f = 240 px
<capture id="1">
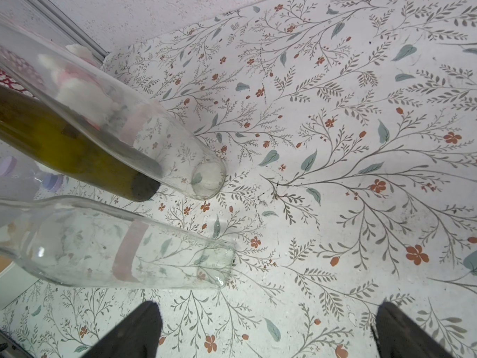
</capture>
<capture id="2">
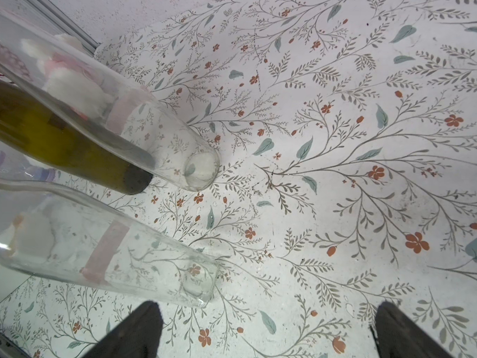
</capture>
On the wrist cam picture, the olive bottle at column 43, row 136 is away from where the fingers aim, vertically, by 0.005 meters up.
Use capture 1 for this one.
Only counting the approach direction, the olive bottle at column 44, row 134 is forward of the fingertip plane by 0.220 meters.
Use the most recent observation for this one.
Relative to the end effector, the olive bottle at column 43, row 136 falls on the left.
